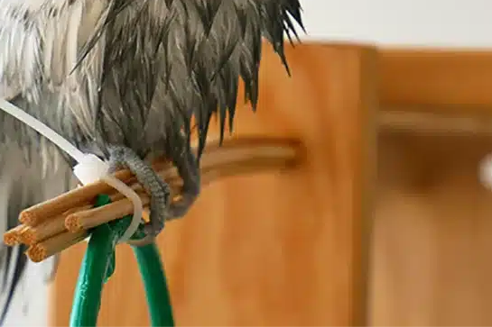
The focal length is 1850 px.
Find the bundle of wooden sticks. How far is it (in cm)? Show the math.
Pixel: (84, 215)
Edge pixels: (5, 240), (293, 141)
Size in the image = √((293 − 5)² + (240 − 141)²) = 305 px
Physical size ≈ 5.9 cm
Depth = focal length × physical size / size in the image = 1850 × 5.9 / 305 = 35.8 cm
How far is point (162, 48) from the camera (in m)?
0.378
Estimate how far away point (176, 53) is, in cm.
37.9
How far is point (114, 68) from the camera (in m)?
0.375
